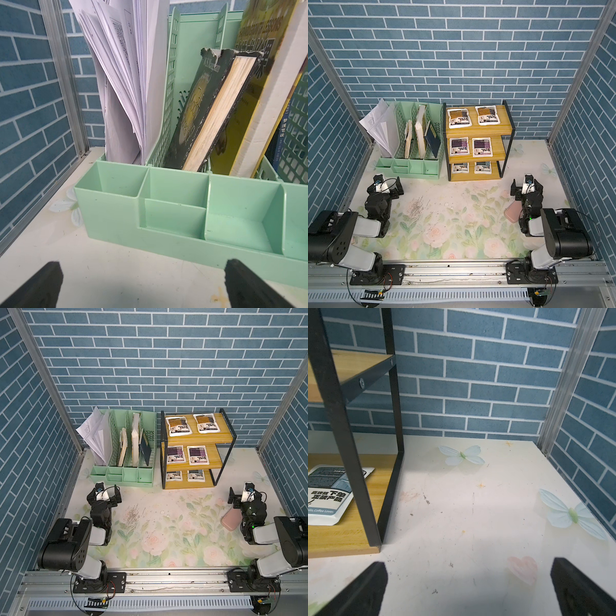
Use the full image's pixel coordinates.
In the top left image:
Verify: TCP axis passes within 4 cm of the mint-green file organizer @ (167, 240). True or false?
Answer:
False
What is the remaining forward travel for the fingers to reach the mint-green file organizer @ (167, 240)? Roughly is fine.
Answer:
9 cm
